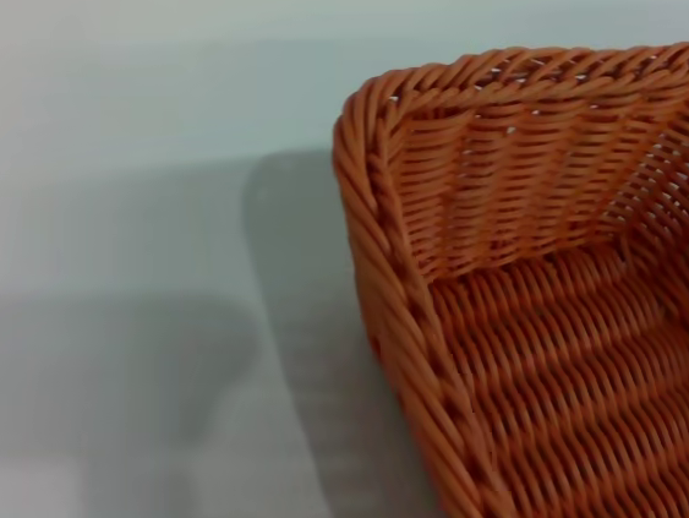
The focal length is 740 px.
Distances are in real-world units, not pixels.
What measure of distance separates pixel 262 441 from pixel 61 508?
0.076 metres

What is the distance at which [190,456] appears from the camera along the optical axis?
284 mm

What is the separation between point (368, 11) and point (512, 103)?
0.171 m

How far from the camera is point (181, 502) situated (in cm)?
27.6

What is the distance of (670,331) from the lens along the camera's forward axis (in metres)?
0.355

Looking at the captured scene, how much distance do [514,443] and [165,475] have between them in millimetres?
139

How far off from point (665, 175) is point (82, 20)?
0.282 meters

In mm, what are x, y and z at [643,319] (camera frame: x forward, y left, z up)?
(355, -139, -28)

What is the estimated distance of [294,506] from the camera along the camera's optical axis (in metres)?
0.287

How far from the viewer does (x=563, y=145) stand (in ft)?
0.994

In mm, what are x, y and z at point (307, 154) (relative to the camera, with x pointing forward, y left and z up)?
(362, 18, 51)

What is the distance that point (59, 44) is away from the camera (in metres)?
0.351

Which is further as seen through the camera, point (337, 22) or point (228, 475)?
point (337, 22)

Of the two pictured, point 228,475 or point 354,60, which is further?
point 354,60

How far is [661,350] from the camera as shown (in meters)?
0.348

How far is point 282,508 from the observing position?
0.286 m
